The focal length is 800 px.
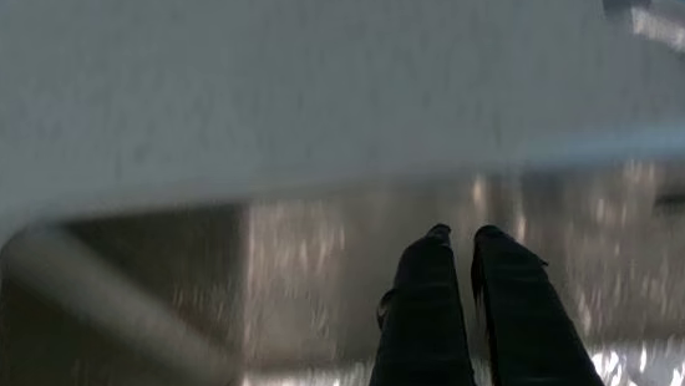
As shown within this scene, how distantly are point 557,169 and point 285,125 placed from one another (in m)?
0.088

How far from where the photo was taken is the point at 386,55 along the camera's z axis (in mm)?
268

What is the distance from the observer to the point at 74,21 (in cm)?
29.1

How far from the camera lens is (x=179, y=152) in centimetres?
26.9

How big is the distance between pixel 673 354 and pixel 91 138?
310 mm

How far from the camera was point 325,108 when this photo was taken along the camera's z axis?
0.266m

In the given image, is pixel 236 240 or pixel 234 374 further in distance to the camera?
pixel 234 374

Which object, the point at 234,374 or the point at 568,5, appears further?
the point at 234,374

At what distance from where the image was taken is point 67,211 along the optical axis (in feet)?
0.883

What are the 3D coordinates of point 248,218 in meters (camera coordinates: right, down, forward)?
(-0.031, 0.009, 0.275)

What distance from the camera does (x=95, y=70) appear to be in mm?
284

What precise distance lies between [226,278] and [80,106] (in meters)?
0.085

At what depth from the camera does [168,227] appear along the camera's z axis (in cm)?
28.0

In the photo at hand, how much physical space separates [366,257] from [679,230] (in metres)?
0.119

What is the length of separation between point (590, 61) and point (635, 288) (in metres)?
0.134

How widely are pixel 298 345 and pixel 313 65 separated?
6.92 inches

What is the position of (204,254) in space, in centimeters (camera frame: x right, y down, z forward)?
(-5.0, 2.3, 29.9)

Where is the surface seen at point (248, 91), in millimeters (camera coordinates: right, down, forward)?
(-30, -32, 272)

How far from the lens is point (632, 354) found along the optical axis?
41.5 centimetres

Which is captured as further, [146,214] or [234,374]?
[234,374]

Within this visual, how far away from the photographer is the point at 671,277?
336 millimetres
